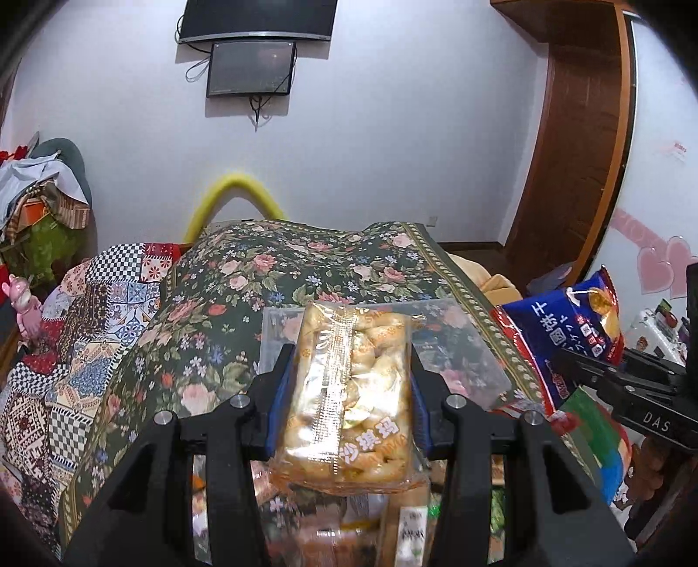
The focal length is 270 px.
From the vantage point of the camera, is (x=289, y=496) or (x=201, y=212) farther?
(x=201, y=212)

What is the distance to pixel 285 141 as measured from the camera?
1.180 metres

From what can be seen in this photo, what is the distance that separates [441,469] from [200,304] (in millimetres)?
396

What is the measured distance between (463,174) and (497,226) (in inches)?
27.97

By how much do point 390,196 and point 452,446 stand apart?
1.622m

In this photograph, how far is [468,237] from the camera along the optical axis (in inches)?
79.90

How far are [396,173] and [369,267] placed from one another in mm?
1150

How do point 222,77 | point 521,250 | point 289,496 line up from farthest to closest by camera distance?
point 521,250, point 222,77, point 289,496

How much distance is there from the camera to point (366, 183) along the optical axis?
1464 mm

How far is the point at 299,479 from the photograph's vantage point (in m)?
0.072

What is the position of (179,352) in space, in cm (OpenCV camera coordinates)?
(-22.2, 9.2, 29.1)

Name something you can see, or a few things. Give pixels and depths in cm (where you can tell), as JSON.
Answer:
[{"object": "yellow hoop", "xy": [231, 196]}, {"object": "bedspread", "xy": [244, 279], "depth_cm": 42.7}, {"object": "biscuit bag", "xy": [567, 332]}, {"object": "clear plastic bin", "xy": [463, 349]}]

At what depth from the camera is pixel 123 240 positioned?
3.572 feet

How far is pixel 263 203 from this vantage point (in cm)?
131.7

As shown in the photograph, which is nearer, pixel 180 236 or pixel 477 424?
pixel 477 424

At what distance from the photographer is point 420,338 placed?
38.4 centimetres

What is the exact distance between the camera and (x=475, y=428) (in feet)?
0.205

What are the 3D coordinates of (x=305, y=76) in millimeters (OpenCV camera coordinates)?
(-216, -989, 1004)
